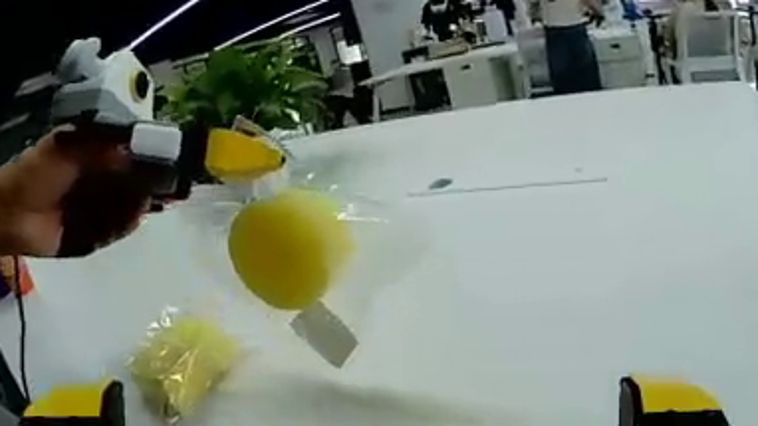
If an editor dragged the two together until they overlapped, respecting occlusion by depth, which of the potted plant or the yellow ball-shaped silicone sample would stay fully visible?
1. the yellow ball-shaped silicone sample
2. the potted plant
1
If you convert top-origin pixel y to y-up coordinates using y' = height - y, which has the larger y', the yellow ball-shaped silicone sample or the potted plant?
1. the potted plant
2. the yellow ball-shaped silicone sample
1
Swinging the camera right or left would put the potted plant farther from the centre of view. Which is it?
1. left
2. right
2
Which is safer from a crop that removes the bottom part of the photo, the yellow ball-shaped silicone sample or the potted plant?
1. the potted plant
2. the yellow ball-shaped silicone sample
1
Suppose the potted plant and the yellow ball-shaped silicone sample were aligned directly in front of the lens, one behind the other. Which would be hidden, the yellow ball-shaped silicone sample or the potted plant?
1. the yellow ball-shaped silicone sample
2. the potted plant
2
